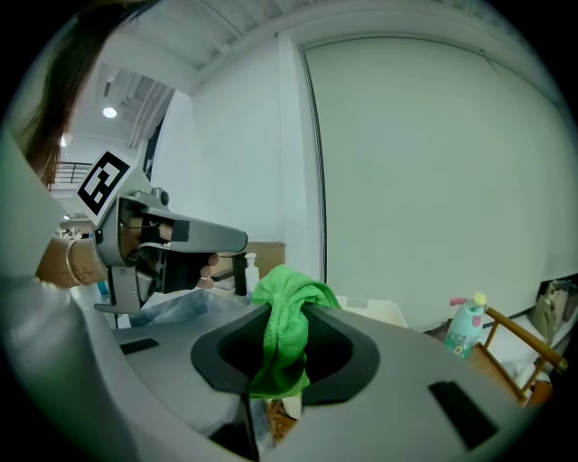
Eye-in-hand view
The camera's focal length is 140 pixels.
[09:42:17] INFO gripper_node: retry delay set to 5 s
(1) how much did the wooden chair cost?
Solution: can't tell from the photo.
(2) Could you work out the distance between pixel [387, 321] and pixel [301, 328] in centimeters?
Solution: 46.5 centimetres
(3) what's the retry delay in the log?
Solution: the retry delay is 5 s.
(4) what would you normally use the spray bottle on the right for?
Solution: it's normally used for spraying a liquid, like a cleaner, onto things.
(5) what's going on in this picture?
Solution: a gripper is holding a bunched-up green cloth in a white room, with a person on the left holding another gripper device that has a black and white marker on it.
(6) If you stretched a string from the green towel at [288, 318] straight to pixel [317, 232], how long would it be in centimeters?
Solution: 53.0 centimetres
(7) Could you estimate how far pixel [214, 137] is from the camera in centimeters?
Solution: 75.1 centimetres
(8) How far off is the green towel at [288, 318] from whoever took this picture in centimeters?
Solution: 9.0 centimetres
